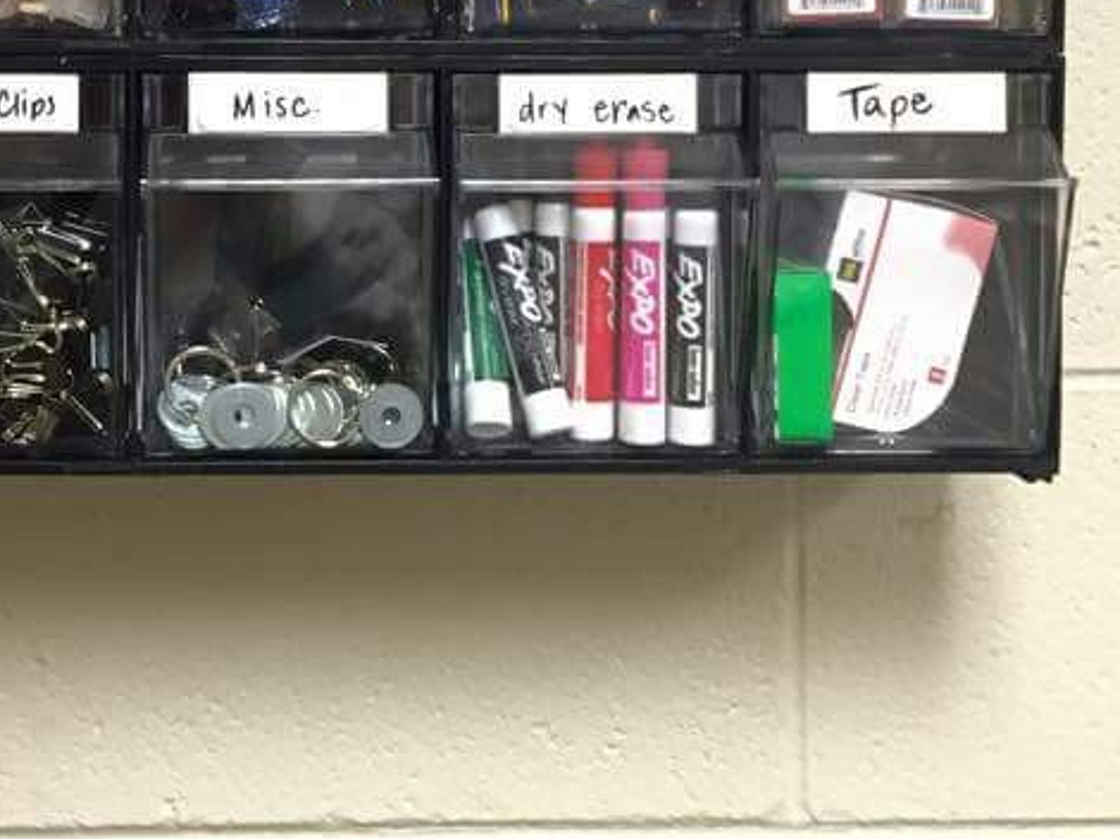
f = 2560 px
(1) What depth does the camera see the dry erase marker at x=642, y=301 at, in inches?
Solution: The camera is 39.2 inches from the dry erase marker at x=642, y=301.
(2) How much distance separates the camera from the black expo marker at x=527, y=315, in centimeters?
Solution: It's about 100.0 centimeters away.
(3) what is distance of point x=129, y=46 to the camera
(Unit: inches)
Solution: 38.8 inches or so.
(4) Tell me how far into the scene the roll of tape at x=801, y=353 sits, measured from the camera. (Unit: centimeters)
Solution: The depth is 99.8 centimeters.
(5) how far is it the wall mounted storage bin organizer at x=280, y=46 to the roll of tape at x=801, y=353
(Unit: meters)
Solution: ~0.236 meters
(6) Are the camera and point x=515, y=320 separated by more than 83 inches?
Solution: No.
